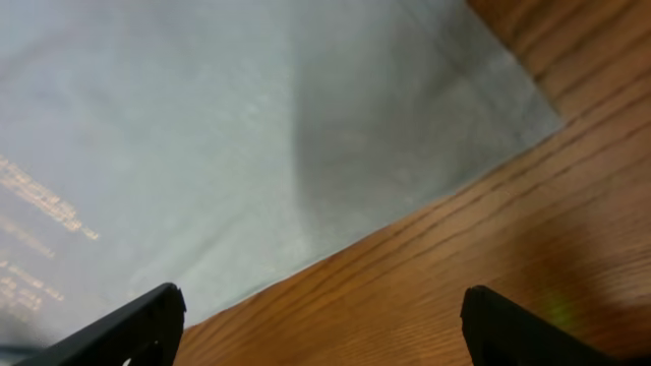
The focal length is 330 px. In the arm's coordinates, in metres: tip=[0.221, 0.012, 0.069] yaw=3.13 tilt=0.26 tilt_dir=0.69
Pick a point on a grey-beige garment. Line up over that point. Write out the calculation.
Grey-beige garment: at (231, 130)
Spot straight below the gripper: (355, 165)
Gap right in the picture: about -0.062 m
Gap up in the picture: about 0.011 m
Picture right, in the arm's axes = (cos(yaw), sin(yaw)) = (cos(3.13), sin(3.13)) = (-1.000, 0.012)
Picture up, in the arm's axes = (-sin(yaw), cos(yaw)) = (-0.012, -1.000)
Move = gap right * picture right + gap up * picture up = -0.062 * (-1.000, 0.012) + 0.011 * (-0.012, -1.000) = (0.062, -0.012) m
Target = tip + move = (0.221, 0.012) + (0.062, -0.012) = (0.283, 0.000) m
Distance to move = sqrt(0.062^2 + (-0.012)^2) = 0.063 m
Lined up before moving (within 0.02 m)? 0.063 >= 0.02, so no
